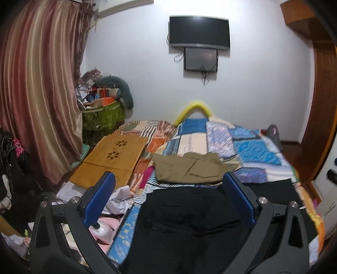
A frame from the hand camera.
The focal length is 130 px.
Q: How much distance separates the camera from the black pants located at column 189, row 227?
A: 28.7 cm
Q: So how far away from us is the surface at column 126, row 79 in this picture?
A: 159.2 cm
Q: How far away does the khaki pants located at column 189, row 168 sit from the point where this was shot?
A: 54.5 cm
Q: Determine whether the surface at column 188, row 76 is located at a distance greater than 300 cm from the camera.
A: no
